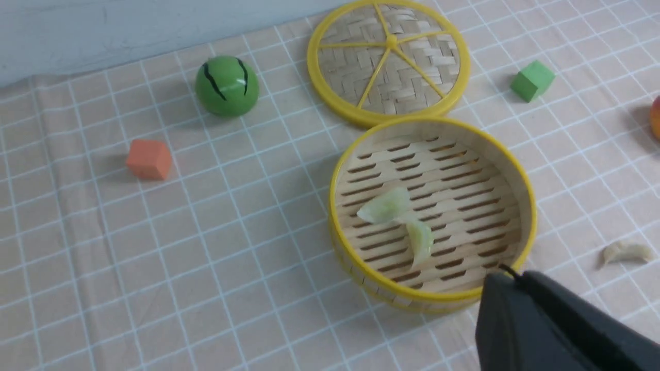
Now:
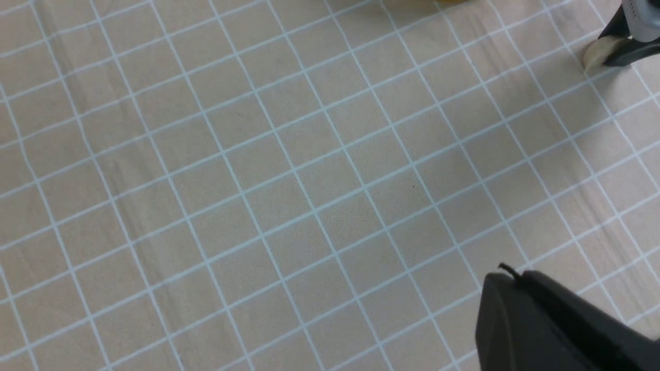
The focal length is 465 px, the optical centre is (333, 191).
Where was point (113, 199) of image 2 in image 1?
out of view
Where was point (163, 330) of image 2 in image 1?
out of view
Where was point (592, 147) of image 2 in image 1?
out of view
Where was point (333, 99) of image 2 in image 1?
out of view
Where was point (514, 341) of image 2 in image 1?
on the gripper
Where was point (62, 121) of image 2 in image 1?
out of view
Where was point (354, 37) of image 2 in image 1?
[348, 348]
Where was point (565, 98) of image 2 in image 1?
out of view
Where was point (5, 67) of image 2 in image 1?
out of view
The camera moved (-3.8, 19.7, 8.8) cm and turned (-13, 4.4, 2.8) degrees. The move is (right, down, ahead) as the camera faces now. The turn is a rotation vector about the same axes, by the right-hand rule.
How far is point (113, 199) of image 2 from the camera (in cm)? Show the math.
In image 1: out of view, so can't triangulate
Estimated depth ≈ 38.0 cm
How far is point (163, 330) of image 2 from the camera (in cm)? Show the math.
In image 1: out of view, so can't triangulate
Estimated depth ≈ 36.0 cm
